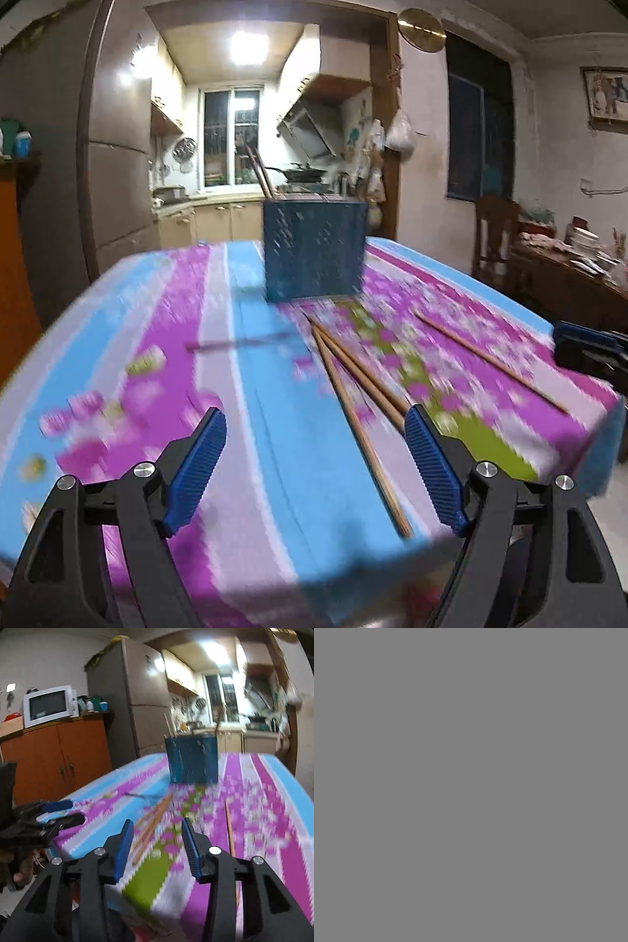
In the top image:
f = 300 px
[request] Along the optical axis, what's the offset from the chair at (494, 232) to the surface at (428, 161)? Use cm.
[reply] -26.5 centimeters
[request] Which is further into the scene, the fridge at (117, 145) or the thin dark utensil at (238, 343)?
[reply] the fridge
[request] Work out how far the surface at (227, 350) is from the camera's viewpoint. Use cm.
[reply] 30.1 centimeters
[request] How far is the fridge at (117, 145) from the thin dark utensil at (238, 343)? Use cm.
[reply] 100.4 centimeters
